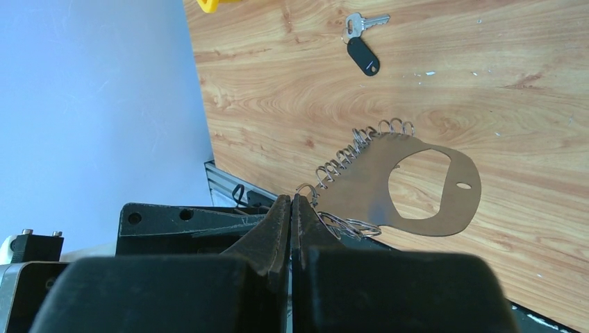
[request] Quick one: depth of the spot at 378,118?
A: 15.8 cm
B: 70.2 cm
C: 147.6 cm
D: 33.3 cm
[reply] D
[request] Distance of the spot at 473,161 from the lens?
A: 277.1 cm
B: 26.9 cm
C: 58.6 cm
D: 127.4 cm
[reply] B
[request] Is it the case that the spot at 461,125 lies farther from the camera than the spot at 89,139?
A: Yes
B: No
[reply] B
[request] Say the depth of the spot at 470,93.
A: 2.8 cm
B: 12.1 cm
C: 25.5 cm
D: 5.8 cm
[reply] C
